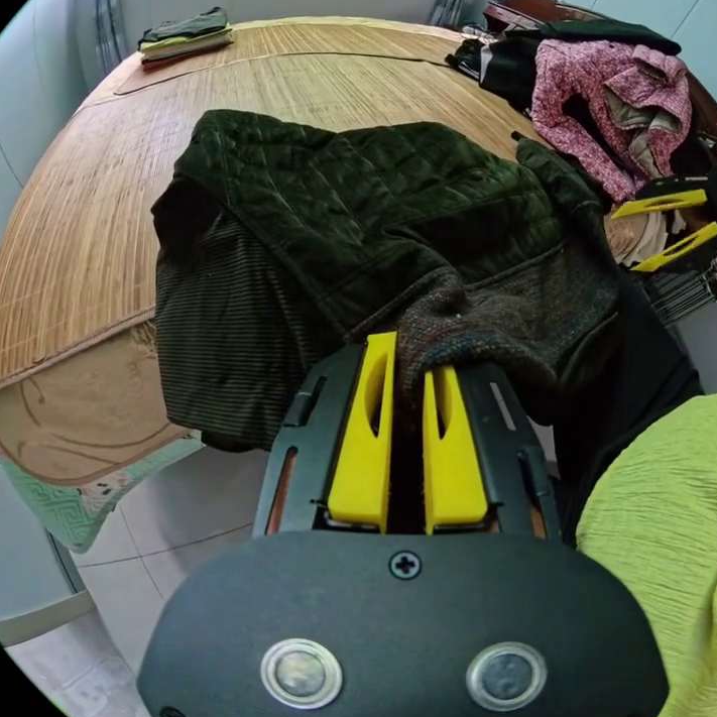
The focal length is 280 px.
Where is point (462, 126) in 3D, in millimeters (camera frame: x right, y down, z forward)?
(199, -485, 444)

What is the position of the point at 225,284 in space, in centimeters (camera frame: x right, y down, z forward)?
(-10.3, -5.4, 20.3)

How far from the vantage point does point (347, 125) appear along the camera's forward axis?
391 millimetres

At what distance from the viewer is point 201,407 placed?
19.7 centimetres

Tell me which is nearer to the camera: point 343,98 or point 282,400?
point 282,400

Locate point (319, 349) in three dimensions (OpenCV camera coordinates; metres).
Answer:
(-0.027, -0.006, 0.191)

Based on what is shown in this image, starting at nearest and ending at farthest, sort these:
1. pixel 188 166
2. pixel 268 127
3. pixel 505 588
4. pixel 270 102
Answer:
pixel 505 588 → pixel 188 166 → pixel 268 127 → pixel 270 102

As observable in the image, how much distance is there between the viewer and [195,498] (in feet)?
2.259

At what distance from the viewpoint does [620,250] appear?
570mm

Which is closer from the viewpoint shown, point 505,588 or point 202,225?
point 505,588

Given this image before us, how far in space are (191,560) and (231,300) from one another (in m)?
0.841

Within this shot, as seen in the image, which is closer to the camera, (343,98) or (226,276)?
(226,276)

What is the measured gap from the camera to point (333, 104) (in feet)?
1.366

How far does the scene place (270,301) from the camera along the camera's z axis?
19.6 cm

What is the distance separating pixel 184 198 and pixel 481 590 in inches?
11.70

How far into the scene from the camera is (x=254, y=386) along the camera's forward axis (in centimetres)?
19.5

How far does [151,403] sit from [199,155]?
259 mm

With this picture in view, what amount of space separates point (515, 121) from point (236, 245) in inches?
31.64

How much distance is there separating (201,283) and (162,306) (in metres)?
0.047

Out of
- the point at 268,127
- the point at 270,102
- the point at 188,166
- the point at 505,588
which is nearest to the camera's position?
the point at 505,588

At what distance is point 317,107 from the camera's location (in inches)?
16.03

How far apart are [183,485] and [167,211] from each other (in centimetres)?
76.7

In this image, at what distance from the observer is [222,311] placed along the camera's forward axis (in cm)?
20.2
